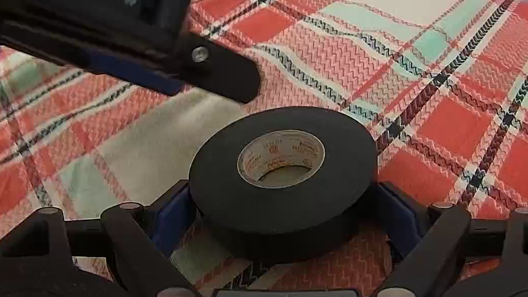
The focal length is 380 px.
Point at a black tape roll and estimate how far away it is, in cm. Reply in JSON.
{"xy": [269, 223], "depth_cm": 10.1}
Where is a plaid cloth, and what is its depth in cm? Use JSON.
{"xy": [460, 77], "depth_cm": 19.5}
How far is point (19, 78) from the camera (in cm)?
22.7
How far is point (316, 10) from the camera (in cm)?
25.3
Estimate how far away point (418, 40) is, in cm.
22.1
